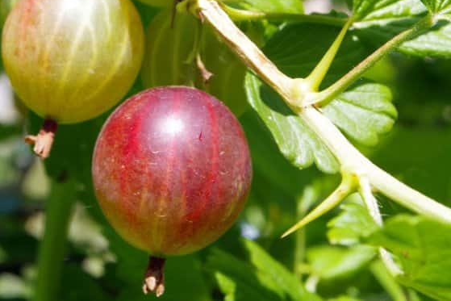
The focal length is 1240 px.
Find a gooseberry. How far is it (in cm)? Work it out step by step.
Location: (171, 172)
Opposite edges: (156, 293), (182, 86)
Apparent size = √((182 - 156)² + (293 - 86)²) = 209 px
Physical size ≈ 2.5 cm
Distance from the camera = focal length × physical size / apparent size = 1240 × 2.5 / 209 = 14.8 cm
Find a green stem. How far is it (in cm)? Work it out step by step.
Location: (284, 16)
Opposite edges: (223, 8), (347, 21)
Apparent size = √((347 - 223)² + (21 - 8)²) = 125 px
Physical size ≈ 1.7 cm
Distance from the camera = focal length × physical size / apparent size = 1240 × 1.7 / 125 = 16.9 cm
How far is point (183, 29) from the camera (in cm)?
17.5
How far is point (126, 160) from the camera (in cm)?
15.1
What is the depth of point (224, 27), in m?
0.156
